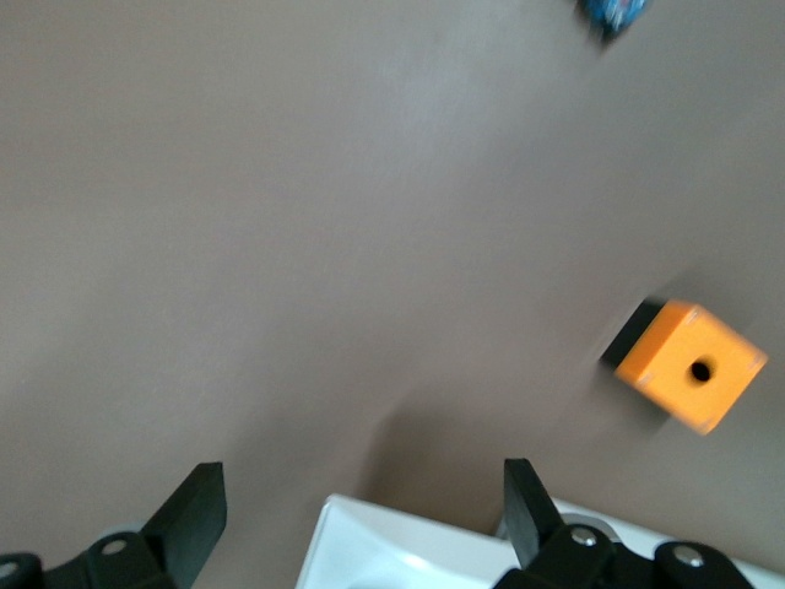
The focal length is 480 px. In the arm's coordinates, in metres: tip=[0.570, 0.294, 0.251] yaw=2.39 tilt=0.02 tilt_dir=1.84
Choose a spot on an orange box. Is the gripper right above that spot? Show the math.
Orange box: at (675, 350)
Spot straight below the gripper: (375, 329)
Offset right in the image ≈ 0.232 m
Offset up in the image ≈ -0.010 m
Image right, in the arm's axes = (cos(yaw), sin(yaw)) = (cos(2.39), sin(2.39)) = (-0.731, 0.683)
Image up, in the arm's axes = (-sin(yaw), cos(yaw)) = (-0.683, -0.731)
Move = offset right · image right + offset up · image up = 0.232 · (-0.731, 0.683) + (-0.010) · (-0.683, -0.731) = (-0.163, 0.166) m
Goal = tip + move = (0.570, 0.294) + (-0.163, 0.166) = (0.407, 0.460) m
Distance to move = √((-0.163)² + 0.166²) = 0.233 m
Lined up (within 0.02 m)? 0.233 ≥ 0.02, so no
